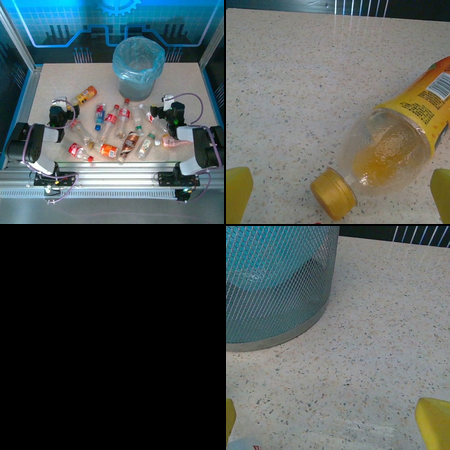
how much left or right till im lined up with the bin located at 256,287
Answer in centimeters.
5.6 centimetres to the left, more or less.
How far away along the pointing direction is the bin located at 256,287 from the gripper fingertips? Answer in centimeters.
That'd be 8.6 centimetres.
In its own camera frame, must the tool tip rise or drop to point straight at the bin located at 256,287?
Up in the wrist-cam view.
